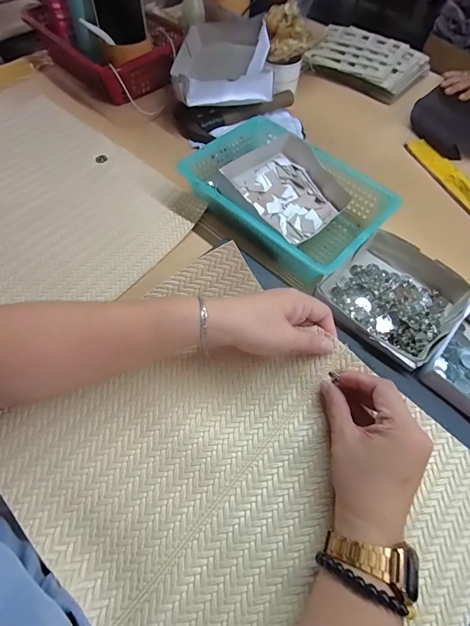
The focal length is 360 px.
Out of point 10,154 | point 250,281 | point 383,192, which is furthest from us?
point 10,154

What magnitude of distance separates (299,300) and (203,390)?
5.04 inches

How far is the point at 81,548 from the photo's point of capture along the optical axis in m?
0.281

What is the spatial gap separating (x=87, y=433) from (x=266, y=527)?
17.6 centimetres

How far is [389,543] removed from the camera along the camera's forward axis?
0.248 metres

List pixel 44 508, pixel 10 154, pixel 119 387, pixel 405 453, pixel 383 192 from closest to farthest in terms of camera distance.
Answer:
pixel 405 453 < pixel 44 508 < pixel 119 387 < pixel 383 192 < pixel 10 154

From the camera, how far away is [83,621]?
9.11 inches

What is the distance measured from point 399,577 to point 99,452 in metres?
0.248

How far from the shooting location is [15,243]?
448 mm

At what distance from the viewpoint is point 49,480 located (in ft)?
0.993

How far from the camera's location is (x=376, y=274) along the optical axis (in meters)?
0.456

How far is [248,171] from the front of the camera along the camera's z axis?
0.497 metres

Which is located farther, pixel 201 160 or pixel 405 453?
pixel 201 160

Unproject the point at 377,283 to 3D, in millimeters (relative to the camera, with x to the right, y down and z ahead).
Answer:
(180, -37, 448)

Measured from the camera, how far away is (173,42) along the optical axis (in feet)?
1.952

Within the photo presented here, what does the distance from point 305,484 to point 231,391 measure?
0.105 metres

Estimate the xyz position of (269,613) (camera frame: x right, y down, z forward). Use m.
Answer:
(0.026, 0.225, 0.265)

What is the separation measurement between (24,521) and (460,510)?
0.363 m

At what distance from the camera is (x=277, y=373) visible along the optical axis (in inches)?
14.06

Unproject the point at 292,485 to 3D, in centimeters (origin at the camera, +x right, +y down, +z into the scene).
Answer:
(5.0, 15.1, 31.1)

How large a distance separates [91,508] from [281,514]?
159 millimetres

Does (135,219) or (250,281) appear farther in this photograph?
(135,219)

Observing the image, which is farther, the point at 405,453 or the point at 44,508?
the point at 44,508
